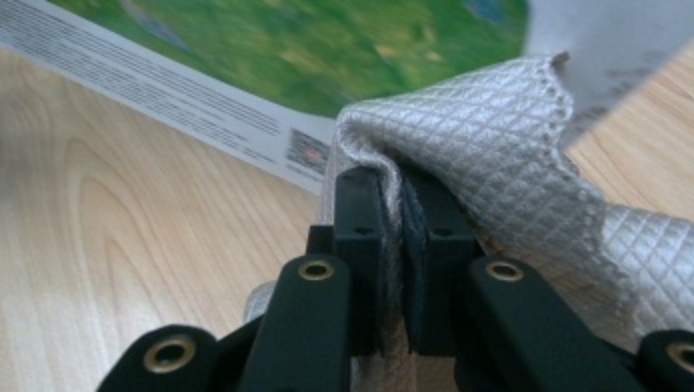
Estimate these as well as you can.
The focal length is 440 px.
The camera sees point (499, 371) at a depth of 6.5cm.
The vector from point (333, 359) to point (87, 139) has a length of 21.6cm.
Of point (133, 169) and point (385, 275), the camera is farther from point (133, 169).
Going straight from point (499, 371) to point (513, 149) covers 4.2cm.
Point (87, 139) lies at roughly 21.8cm from the camera.
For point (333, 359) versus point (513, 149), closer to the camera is point (333, 359).
